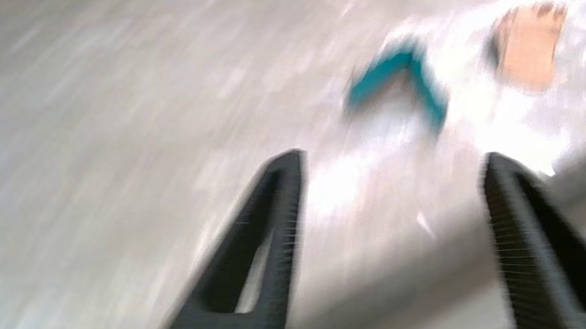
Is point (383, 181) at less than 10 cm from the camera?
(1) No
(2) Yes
1

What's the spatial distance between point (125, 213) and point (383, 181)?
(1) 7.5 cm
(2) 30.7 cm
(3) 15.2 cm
3

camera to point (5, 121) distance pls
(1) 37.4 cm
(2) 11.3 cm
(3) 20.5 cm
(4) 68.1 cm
1

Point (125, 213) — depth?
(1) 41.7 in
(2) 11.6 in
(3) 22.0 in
2

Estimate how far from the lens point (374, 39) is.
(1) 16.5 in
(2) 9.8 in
1

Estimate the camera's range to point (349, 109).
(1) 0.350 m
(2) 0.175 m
1

